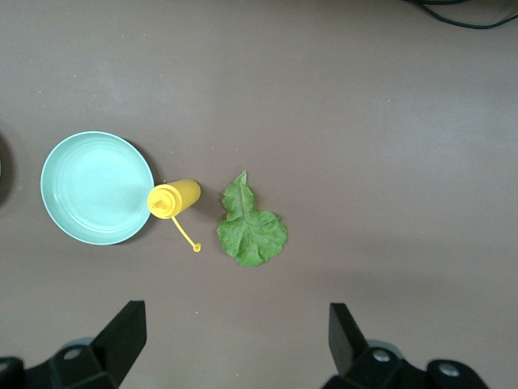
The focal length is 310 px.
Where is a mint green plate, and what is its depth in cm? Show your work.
Pixel: (98, 184)
Edge pixels: (88, 242), (104, 132)
Apparent size = √((104 − 88)² + (242 − 132)²) = 111 px
Real size ≈ 19.7 cm
Distance = focal length × real size / apparent size = 310 × 19.7 / 111 = 55.0 cm
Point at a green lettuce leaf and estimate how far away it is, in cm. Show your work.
Pixel: (252, 235)
Edge pixels: (223, 195), (270, 258)
Apparent size = √((270 − 223)² + (258 − 195)²) = 79 px
Real size ≈ 14.3 cm
Distance = focal length × real size / apparent size = 310 × 14.3 / 79 = 56.1 cm
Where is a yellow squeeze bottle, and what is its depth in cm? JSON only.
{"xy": [167, 198], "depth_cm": 41.3}
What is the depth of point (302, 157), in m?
0.55
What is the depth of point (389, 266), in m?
0.58
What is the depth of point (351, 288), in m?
0.58
